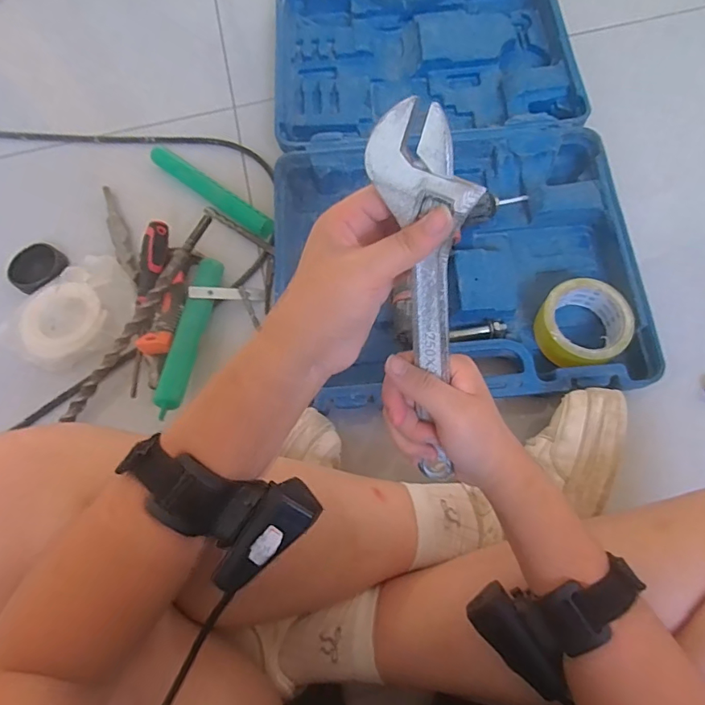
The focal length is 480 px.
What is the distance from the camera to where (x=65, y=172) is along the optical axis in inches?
28.41

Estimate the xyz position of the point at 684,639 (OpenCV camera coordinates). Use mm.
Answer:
(218, 188, 299)

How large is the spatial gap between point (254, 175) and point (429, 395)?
550mm

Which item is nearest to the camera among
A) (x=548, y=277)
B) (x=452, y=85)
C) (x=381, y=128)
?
(x=381, y=128)

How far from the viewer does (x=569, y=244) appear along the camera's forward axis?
0.617 meters

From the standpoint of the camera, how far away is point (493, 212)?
61.2 centimetres

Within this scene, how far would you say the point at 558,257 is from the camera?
24.17 inches

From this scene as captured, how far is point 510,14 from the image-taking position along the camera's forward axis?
766mm

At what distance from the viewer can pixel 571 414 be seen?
450 mm

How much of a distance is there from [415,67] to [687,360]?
1.938 feet

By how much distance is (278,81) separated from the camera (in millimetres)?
697

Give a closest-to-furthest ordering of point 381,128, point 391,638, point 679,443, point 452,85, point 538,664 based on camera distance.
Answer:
point 381,128 → point 538,664 → point 391,638 → point 679,443 → point 452,85

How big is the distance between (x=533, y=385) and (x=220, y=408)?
1.199 feet

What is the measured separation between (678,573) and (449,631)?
169mm

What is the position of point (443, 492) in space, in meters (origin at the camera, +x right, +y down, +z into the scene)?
(0.089, 0.135, 0.452)

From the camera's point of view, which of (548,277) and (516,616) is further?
(548,277)

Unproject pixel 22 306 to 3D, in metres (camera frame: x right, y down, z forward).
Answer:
(-0.423, -0.060, 0.642)

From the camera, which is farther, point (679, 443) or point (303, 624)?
point (679, 443)

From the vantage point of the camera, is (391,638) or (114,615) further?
(391,638)

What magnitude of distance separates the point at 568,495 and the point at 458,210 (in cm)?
31.1

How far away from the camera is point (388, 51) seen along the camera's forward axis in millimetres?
775

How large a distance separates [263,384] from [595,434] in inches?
13.03

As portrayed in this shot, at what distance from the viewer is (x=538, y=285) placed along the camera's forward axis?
1.979ft
